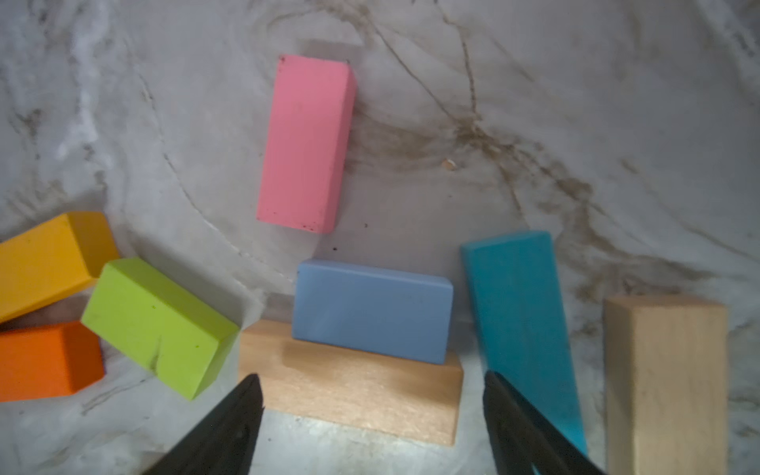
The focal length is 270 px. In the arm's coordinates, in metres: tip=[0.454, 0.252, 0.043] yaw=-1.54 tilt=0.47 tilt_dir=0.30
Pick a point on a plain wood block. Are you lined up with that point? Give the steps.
Plain wood block: at (349, 391)
Spot straight below the gripper: (378, 376)
Offset right in the picture: about -0.011 m
Offset up in the picture: about -0.006 m
Picture right, in the arm's axes = (cos(yaw), sin(yaw)) = (cos(-1.54), sin(-1.54)) = (0.031, -1.000)
Picture up, in the arm's axes = (-sin(yaw), cos(yaw)) = (1.000, 0.031)
Move = offset right * picture right + offset up * picture up = -0.011 * (0.031, -1.000) + (-0.006) * (1.000, 0.031) = (-0.006, 0.011) m
Target = tip + move = (0.454, 0.252) + (-0.006, 0.011) = (0.448, 0.263) m
Distance to move = sqrt((-0.006)^2 + 0.011^2) = 0.013 m
Lined up (within 0.02 m)? 0.013 < 0.02, so yes
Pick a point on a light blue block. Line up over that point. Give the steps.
Light blue block: at (372, 310)
Spot straight below the gripper: (378, 376)
Offset right in the picture: about -0.002 m
Offset up in the picture: about 0.024 m
Picture right, in the arm's axes = (cos(yaw), sin(yaw)) = (cos(-1.54), sin(-1.54)) = (0.031, -1.000)
Picture up, in the arm's axes = (-sin(yaw), cos(yaw)) = (1.000, 0.031)
Move = offset right * picture right + offset up * picture up = -0.002 * (0.031, -1.000) + 0.024 * (1.000, 0.031) = (0.024, 0.003) m
Target = tip + move = (0.454, 0.252) + (0.024, 0.003) = (0.478, 0.255) m
Distance to move = sqrt(0.024^2 + 0.003^2) = 0.024 m
Lined up before moving (within 0.02 m)? 0.024 >= 0.02, so no
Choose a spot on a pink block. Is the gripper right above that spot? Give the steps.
Pink block: at (307, 143)
Spot straight below the gripper: (378, 376)
Offset right in the picture: about -0.027 m
Offset up in the picture: about 0.083 m
Picture right, in the arm's axes = (cos(yaw), sin(yaw)) = (cos(-1.54), sin(-1.54)) = (0.031, -1.000)
Picture up, in the arm's axes = (-sin(yaw), cos(yaw)) = (1.000, 0.031)
Move = offset right * picture right + offset up * picture up = -0.027 * (0.031, -1.000) + 0.083 * (1.000, 0.031) = (0.082, 0.030) m
Target = tip + move = (0.454, 0.252) + (0.082, 0.030) = (0.536, 0.282) m
Distance to move = sqrt(0.082^2 + 0.030^2) = 0.087 m
Lined up (within 0.02 m)? 0.087 >= 0.02, so no
